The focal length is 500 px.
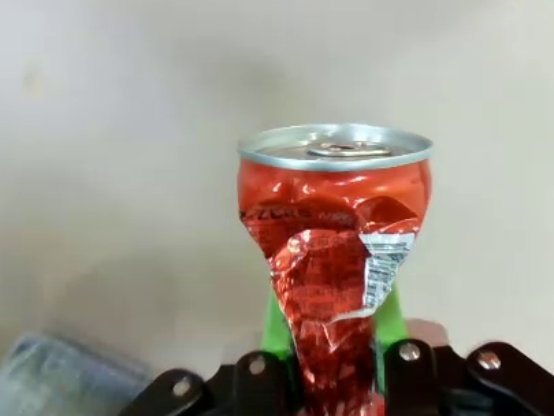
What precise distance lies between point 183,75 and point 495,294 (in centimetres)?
20.7

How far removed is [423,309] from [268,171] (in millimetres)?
181

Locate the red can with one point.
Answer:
(333, 247)

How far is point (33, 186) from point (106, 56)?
0.073 metres

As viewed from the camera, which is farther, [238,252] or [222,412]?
[238,252]

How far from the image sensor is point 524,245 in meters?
0.260

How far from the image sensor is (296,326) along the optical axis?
117 mm

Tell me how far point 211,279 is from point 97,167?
0.078 metres

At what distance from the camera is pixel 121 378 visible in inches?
9.48

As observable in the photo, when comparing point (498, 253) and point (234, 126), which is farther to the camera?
point (498, 253)

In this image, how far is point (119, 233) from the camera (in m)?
0.233

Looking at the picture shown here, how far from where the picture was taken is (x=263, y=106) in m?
0.229

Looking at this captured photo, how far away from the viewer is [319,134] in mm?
123

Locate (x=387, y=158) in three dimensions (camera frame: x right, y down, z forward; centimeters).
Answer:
(2.5, -1.1, 11.1)

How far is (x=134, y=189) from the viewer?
230mm

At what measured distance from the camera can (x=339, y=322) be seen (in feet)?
0.381

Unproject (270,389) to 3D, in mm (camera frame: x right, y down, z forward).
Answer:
(-2, 38, 100)

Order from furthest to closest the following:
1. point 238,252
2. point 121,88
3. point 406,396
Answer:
1. point 238,252
2. point 121,88
3. point 406,396
